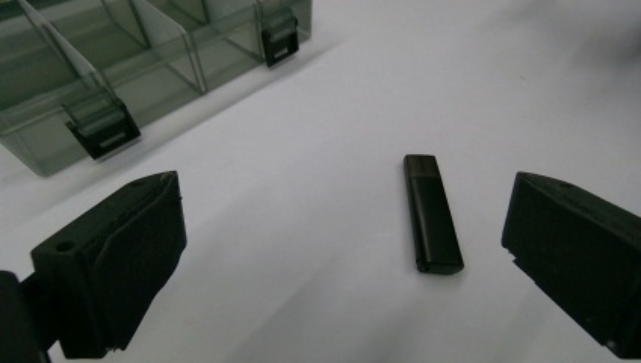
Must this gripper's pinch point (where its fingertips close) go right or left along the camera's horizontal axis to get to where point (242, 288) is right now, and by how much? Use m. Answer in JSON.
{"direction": "left", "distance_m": 0.041}

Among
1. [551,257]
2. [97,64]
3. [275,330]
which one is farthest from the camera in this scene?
[97,64]

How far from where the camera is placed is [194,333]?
12.2 cm

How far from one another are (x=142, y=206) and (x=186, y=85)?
13.8cm

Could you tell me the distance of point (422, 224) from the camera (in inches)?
5.66

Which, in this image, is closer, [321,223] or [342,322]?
[342,322]

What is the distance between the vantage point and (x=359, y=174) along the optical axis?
170 millimetres

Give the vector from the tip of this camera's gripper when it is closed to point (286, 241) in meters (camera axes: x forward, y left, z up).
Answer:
(0.033, 0.025, -0.019)

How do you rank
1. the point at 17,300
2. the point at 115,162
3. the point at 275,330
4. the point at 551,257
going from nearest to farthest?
the point at 17,300
the point at 551,257
the point at 275,330
the point at 115,162

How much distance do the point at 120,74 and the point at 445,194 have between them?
16.7cm

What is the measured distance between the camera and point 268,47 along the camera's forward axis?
0.681ft

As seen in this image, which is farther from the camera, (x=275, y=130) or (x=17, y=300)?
(x=275, y=130)

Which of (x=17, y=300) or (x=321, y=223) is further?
(x=321, y=223)

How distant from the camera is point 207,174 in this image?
0.551 ft

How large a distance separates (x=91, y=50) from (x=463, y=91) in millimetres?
258

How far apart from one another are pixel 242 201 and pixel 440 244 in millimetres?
92

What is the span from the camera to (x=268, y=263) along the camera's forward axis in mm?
140

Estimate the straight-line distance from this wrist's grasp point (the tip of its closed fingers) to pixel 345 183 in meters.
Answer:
0.053

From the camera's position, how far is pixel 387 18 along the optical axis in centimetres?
27.0

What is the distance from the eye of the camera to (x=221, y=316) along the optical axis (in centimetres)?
12.6

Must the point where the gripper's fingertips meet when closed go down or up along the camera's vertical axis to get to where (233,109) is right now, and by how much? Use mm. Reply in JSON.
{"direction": "up", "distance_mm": 51}

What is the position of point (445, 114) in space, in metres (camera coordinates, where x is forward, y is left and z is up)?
(0.200, -0.076, 0.041)

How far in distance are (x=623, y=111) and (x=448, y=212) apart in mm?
157

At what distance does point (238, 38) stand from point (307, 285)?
14.9 centimetres

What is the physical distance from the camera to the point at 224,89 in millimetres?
209

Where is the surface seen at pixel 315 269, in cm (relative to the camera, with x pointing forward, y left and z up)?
(13.9, 0.2, -3.7)

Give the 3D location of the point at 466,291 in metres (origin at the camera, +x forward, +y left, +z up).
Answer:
(0.135, -0.060, -0.045)
